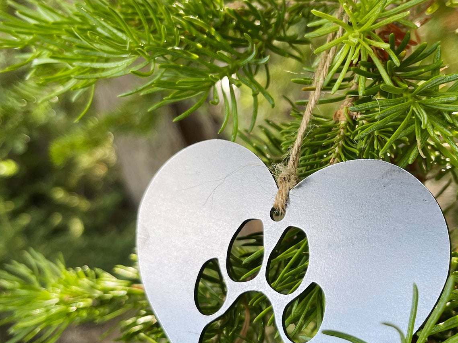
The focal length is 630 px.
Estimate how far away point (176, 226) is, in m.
0.186
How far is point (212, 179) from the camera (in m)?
0.183
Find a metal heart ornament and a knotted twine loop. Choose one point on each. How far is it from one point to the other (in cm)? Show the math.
Metal heart ornament: at (343, 259), depth ≈ 15.7 cm
Knotted twine loop: at (320, 78), depth ≈ 16.2 cm
Difference across the image ≈ 4.6 cm
Depth difference = 16.2 - 15.7 = 0.5 cm
Distance = sqrt(difference across the image^2 + depth difference^2) = sqrt(4.6^2 + 0.5^2) = 4.6 cm
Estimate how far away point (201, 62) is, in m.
0.180
